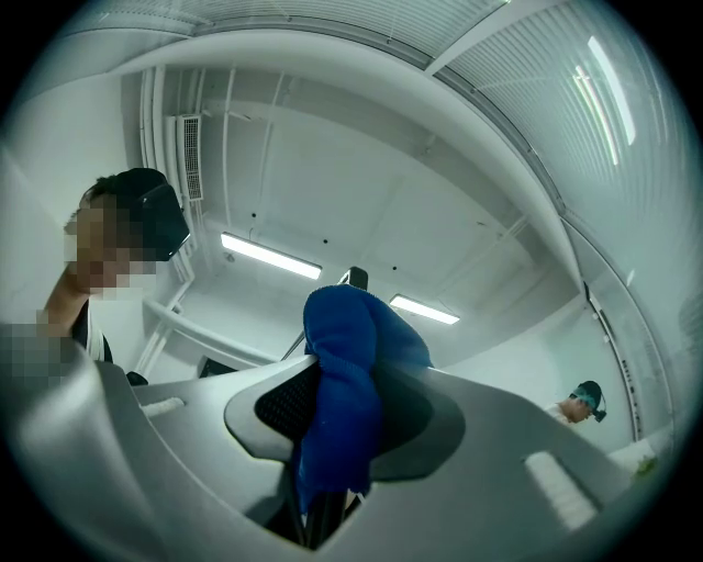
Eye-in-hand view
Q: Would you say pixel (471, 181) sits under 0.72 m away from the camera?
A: no
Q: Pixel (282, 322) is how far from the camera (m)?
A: I'd estimate 2.24 m.
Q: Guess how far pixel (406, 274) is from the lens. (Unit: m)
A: That's 2.05 m.
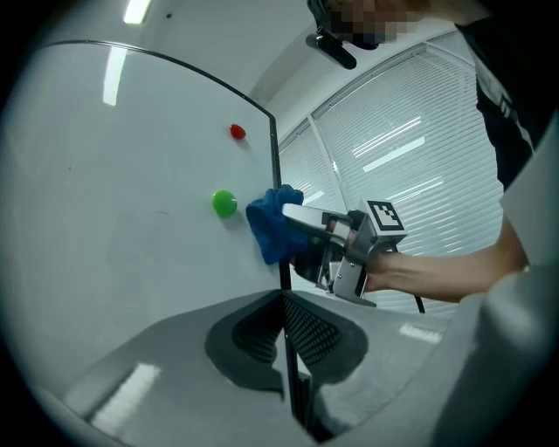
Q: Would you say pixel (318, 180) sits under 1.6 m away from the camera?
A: yes
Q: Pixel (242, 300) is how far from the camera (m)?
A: I'd estimate 0.08 m.
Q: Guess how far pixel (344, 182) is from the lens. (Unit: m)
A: That's 0.56 m.
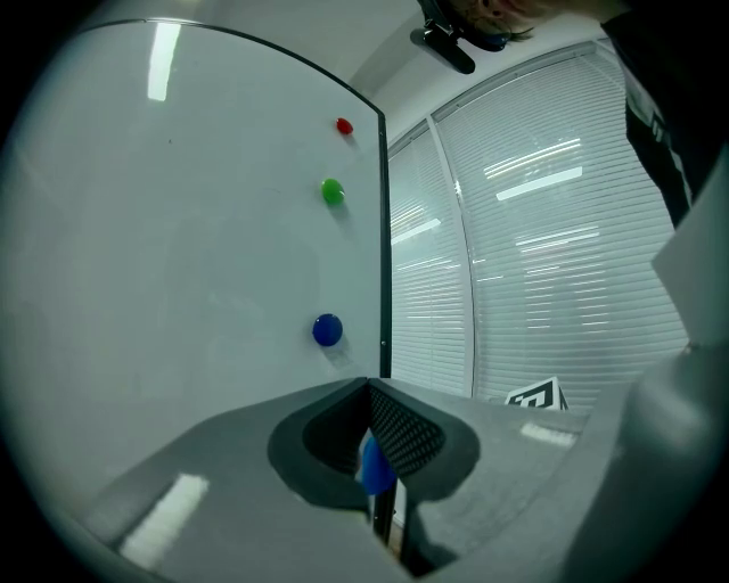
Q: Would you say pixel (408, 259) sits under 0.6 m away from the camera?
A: no
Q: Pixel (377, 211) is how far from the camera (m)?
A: I'd estimate 0.22 m.
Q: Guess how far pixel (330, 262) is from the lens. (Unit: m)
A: That's 0.16 m.
